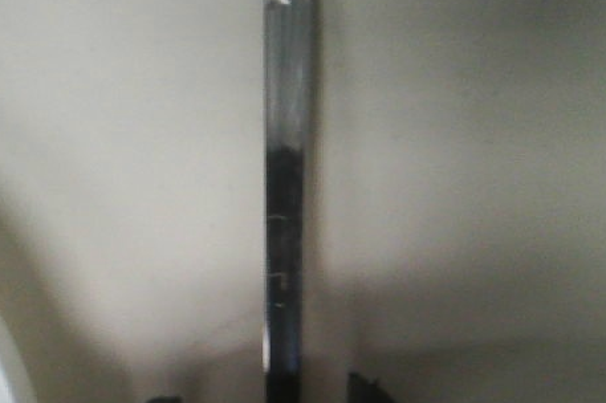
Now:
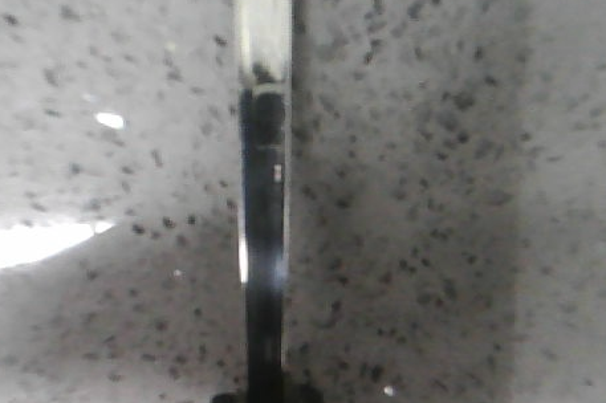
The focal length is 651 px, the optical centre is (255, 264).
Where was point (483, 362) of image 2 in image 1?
out of view
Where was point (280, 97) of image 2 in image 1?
moved
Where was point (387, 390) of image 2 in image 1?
out of view
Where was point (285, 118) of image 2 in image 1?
moved
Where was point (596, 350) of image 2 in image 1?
out of view
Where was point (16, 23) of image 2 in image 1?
out of view
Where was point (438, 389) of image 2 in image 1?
out of view
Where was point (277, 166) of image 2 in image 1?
moved
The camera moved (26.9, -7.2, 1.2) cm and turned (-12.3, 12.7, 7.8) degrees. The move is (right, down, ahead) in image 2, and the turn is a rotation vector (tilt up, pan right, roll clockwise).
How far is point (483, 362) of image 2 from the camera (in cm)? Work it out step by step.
Same point in image 1: out of view, so can't triangulate
Depth ≈ 13.0 cm
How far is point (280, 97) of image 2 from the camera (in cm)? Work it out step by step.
Same point in image 1: it moved, so can't triangulate
Depth ≈ 11.0 cm
